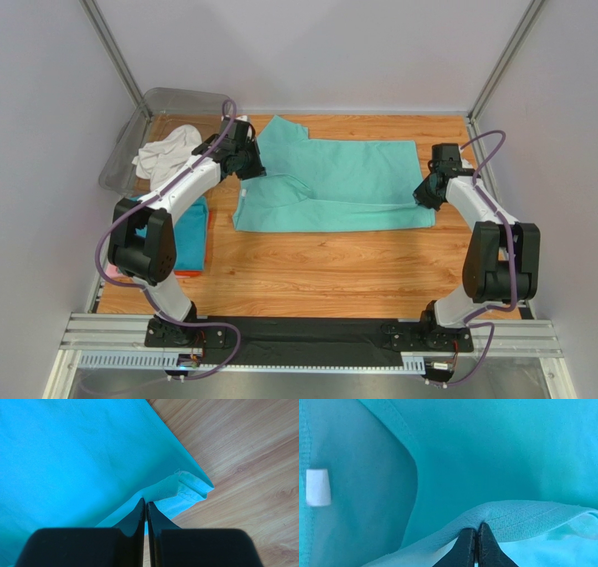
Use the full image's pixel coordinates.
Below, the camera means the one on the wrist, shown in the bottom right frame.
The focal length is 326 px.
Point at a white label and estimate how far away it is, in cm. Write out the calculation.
Location: (317, 487)
Opposite edges: (317, 469), (318, 506)
Size in pixels = sqrt((318 - 317)^2 + (506 - 469)^2) = 37 px
Actual size: about 2.5 cm
Distance from the camera = focal length * actual size / size in pixels = 326 * 2.5 / 37 = 22.0 cm
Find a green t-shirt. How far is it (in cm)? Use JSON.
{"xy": [567, 404], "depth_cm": 29.2}
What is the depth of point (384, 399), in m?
0.229
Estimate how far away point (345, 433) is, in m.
0.225
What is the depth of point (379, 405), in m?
0.228
